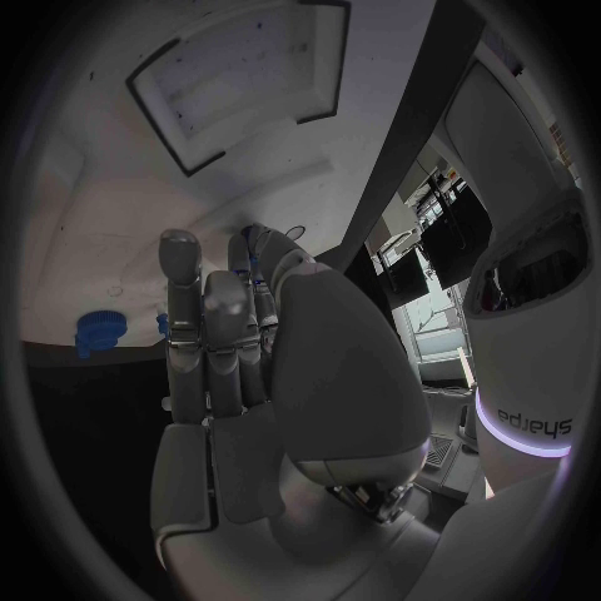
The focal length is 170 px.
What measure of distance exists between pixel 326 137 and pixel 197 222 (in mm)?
93

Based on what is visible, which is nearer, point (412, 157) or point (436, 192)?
point (412, 157)

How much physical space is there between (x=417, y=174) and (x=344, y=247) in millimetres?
878

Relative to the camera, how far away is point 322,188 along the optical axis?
12.3 cm

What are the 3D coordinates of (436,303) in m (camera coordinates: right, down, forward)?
(2.961, 0.064, 2.842)

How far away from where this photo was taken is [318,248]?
23.9 cm

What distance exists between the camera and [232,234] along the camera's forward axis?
12.1 cm

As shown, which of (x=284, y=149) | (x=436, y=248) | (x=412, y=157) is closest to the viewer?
(x=284, y=149)

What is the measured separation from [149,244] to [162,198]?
0.108 feet

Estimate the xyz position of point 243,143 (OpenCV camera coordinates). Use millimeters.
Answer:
(-26, -63, 69)

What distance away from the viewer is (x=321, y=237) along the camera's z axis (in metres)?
0.207

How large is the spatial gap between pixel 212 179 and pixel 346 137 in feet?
0.283

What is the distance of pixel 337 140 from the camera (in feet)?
0.291

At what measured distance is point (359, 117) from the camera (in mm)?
77

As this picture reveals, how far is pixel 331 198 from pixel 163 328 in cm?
20.2

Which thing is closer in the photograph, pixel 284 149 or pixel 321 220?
pixel 284 149

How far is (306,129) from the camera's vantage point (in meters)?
0.075

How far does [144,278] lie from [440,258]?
1346 mm

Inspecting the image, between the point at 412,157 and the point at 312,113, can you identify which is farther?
the point at 412,157

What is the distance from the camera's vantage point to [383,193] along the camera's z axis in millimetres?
183

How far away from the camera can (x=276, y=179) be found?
0.322ft

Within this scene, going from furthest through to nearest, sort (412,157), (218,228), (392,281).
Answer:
(392,281) > (412,157) > (218,228)

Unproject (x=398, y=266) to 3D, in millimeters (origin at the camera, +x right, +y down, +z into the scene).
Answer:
(989, -261, 1441)
